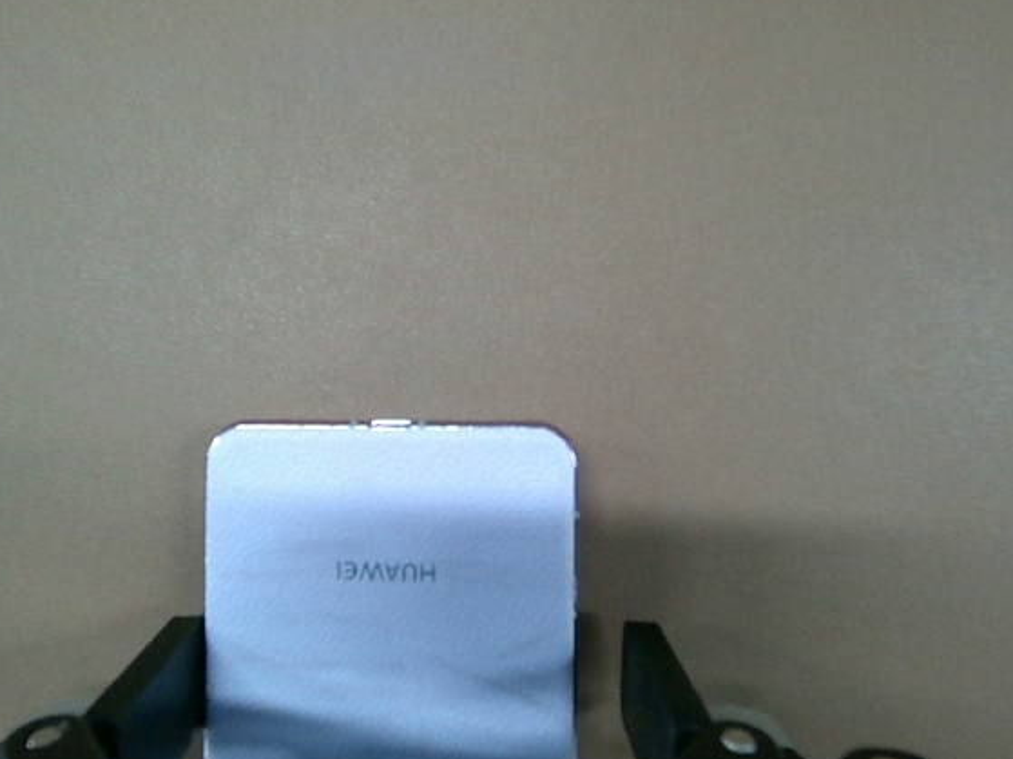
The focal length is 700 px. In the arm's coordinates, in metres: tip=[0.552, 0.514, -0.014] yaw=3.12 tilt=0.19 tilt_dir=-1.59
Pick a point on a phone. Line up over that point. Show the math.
Phone: pixel (394, 580)
Going straight down, the gripper lands at: (422, 638)
Gap right in the picture ≈ -0.003 m
Gap up in the picture ≈ 0.018 m
Picture right, in the arm's axes = (cos(yaw), sin(yaw)) = (cos(3.12), sin(3.12)) = (-1.000, 0.022)
Picture up, in the arm's axes = (-sin(yaw), cos(yaw)) = (-0.022, -1.000)
Move = gap right * picture right + gap up * picture up = -0.003 * (-1.000, 0.022) + 0.018 * (-0.022, -1.000) = (0.003, -0.018) m
Target = tip + move = (0.552, 0.514) + (0.003, -0.018) = (0.555, 0.496) m
Length of the move = sqrt(0.003^2 + (-0.018)^2) = 0.018 m
Lined up before the move (within 0.02 m)? 0.018 < 0.02, so yes
